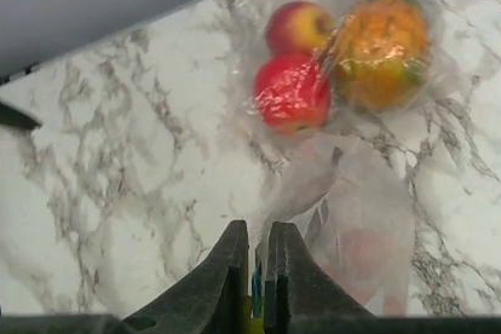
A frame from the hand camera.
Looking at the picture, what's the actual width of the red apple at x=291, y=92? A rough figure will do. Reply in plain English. The breadth of the red apple at x=291, y=92 is about 7 cm.
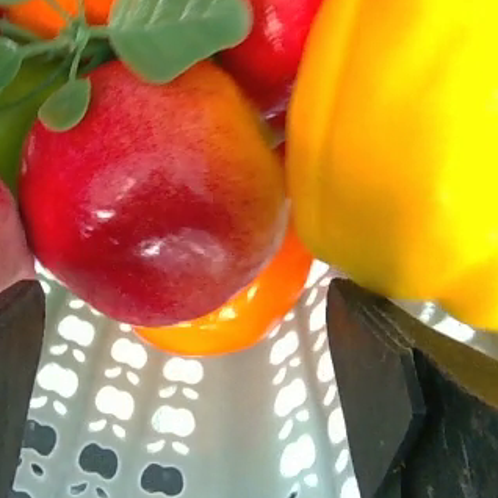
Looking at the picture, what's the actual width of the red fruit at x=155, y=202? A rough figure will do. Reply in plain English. The breadth of the red fruit at x=155, y=202 is about 7 cm.
